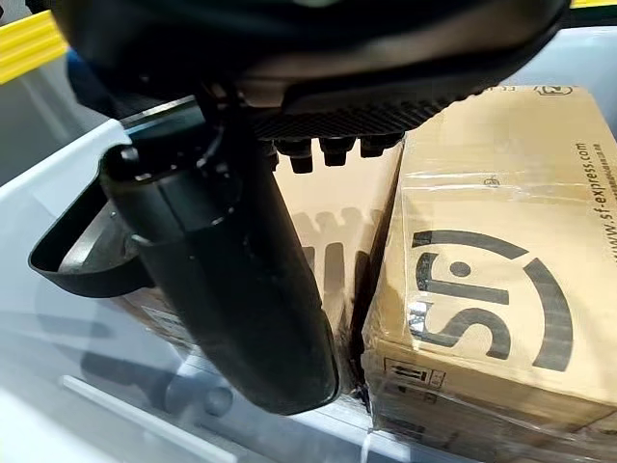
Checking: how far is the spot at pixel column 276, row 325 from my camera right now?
Roughly 2.7 in
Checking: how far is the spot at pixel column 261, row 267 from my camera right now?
Roughly 2.4 in
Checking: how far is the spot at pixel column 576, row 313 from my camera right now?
Roughly 5.0 in
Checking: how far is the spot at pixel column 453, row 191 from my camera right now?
Roughly 7.2 in
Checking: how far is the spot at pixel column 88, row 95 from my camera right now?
Roughly 1.9 in
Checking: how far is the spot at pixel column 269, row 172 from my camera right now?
Roughly 2.4 in
